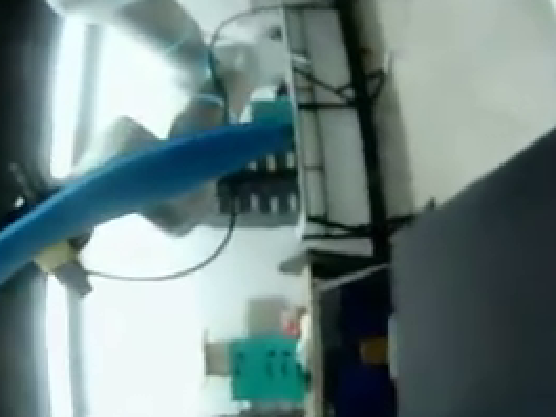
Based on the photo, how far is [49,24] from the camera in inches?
138.85

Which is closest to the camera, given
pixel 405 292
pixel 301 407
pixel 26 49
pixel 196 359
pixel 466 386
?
pixel 466 386

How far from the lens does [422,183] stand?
104.67 inches

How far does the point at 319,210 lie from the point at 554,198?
2.931 meters

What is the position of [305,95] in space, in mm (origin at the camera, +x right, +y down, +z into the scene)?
(237, -939, 3582)

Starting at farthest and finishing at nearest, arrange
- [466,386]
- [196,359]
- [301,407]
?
1. [196,359]
2. [301,407]
3. [466,386]

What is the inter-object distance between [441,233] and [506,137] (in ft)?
4.182

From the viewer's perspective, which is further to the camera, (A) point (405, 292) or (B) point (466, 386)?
(A) point (405, 292)

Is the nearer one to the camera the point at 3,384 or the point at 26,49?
the point at 3,384

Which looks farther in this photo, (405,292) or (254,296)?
(254,296)

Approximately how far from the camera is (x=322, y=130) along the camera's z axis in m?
3.511

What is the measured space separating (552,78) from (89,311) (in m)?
3.342

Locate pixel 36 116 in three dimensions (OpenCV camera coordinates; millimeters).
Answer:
(-1993, -865, 3318)

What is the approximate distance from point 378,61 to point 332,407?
2.501m

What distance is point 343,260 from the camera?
8.250ft

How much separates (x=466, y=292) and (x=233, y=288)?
8.801 feet

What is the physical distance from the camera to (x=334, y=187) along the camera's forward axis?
3.387m

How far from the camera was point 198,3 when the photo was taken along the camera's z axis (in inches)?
145.75

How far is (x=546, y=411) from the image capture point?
0.390m

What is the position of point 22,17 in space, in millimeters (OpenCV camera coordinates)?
(-2308, -1950, 3442)

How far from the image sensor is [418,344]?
819 millimetres

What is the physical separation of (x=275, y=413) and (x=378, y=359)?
754mm

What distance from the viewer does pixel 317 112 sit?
3.552 m
